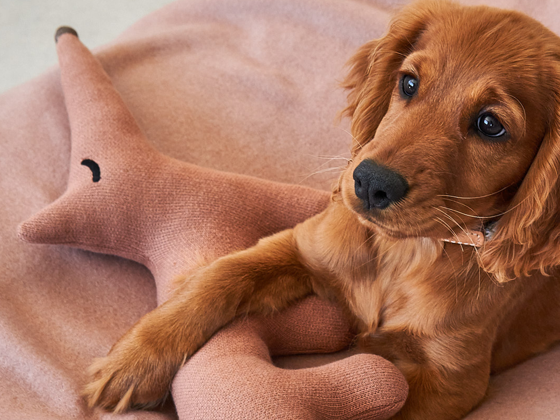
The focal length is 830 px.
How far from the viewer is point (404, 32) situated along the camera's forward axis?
2265mm

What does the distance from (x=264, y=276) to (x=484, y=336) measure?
2.20ft

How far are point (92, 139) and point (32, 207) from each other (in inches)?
13.6

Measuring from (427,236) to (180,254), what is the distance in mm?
920

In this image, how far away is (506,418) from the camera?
2445mm

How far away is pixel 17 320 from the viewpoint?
2.61 metres

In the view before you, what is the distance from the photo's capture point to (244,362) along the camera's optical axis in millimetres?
2207

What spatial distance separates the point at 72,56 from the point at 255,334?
1.43 metres

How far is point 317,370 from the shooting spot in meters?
2.25

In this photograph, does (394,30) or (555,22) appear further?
(555,22)

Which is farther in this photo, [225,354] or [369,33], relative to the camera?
[369,33]

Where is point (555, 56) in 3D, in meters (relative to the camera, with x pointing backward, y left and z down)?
(-2.04, -0.69, -0.38)

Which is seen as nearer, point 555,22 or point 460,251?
point 460,251

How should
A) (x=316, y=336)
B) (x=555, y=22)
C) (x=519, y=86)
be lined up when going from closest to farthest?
(x=519, y=86) < (x=316, y=336) < (x=555, y=22)

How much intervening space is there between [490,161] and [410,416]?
0.77 m

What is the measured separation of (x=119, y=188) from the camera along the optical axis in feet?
8.80

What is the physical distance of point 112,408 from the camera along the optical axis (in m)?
2.35

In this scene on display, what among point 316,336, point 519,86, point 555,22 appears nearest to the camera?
point 519,86

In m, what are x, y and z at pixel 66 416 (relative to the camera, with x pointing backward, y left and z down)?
(-2.39, 0.59, 0.58)

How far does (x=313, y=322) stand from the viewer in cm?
254

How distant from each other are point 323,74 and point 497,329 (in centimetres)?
157

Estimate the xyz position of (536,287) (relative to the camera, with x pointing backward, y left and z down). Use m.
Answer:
(-2.44, -0.77, 0.23)

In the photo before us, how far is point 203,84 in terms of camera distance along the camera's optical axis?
11.7 feet
